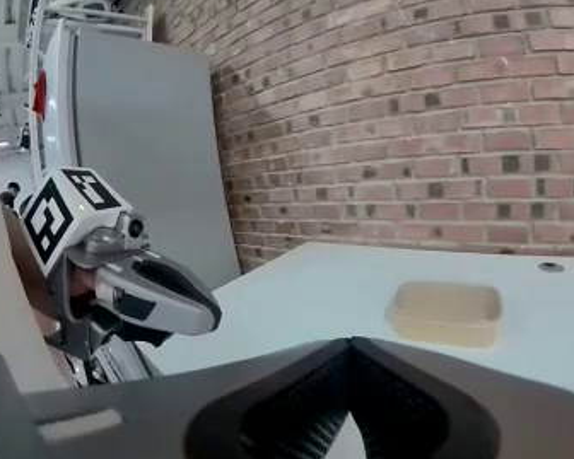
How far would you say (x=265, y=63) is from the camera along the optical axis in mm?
810

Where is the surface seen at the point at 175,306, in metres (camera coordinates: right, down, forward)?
(-0.089, 0.060, 0.202)

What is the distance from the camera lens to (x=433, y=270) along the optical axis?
521 mm

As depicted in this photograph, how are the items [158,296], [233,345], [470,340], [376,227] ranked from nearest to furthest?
[158,296] → [470,340] → [233,345] → [376,227]

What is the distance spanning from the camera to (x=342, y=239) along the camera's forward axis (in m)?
0.81

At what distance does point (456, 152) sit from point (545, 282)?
0.36 meters

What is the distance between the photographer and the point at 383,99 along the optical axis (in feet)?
1.97

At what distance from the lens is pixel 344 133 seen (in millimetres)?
705

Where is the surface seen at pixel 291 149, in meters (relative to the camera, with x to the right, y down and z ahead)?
(0.008, -0.266, 0.843)

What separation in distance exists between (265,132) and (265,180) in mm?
172

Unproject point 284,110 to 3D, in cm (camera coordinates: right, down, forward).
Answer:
(-2.1, -39.4, 81.6)

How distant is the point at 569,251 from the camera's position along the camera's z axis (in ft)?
1.26

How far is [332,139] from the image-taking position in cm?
73.5

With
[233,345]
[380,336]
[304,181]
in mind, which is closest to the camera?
[380,336]

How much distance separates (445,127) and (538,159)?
243 millimetres

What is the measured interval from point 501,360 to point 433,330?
10.2cm

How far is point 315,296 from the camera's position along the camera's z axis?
541 mm

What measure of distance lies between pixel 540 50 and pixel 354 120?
0.52 m

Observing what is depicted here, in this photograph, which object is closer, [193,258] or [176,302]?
[176,302]

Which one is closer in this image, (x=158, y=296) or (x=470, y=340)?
(x=158, y=296)

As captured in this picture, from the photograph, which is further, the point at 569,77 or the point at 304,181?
the point at 304,181

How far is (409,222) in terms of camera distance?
2.137ft

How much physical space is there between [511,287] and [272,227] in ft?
2.63
